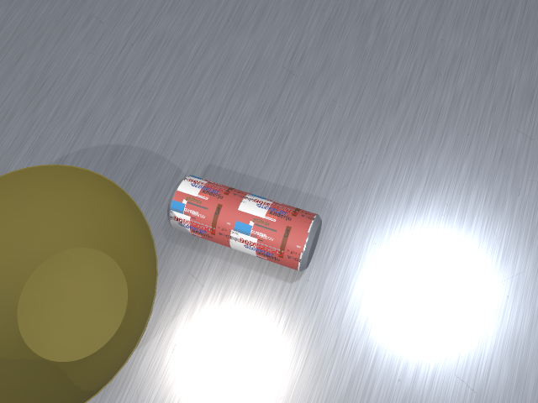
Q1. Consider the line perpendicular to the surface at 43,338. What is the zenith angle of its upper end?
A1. 0°.

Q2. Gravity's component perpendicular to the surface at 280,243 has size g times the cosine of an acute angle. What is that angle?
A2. 35°.

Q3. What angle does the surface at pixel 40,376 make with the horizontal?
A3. 51°.

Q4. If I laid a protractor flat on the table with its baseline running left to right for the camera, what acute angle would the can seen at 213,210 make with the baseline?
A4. 20°.

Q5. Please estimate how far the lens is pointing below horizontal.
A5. 67°.

